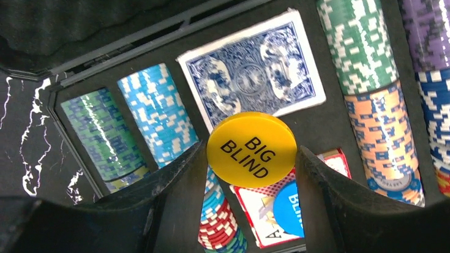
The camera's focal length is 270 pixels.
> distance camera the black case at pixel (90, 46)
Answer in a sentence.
In camera coordinates, the black case at pixel (90, 46) has a depth of 193 millimeters.
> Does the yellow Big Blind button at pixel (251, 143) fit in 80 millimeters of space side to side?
Yes.
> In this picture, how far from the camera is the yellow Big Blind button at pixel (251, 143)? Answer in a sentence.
Along the camera's viewing axis, the yellow Big Blind button at pixel (251, 143) is 139 millimeters out.
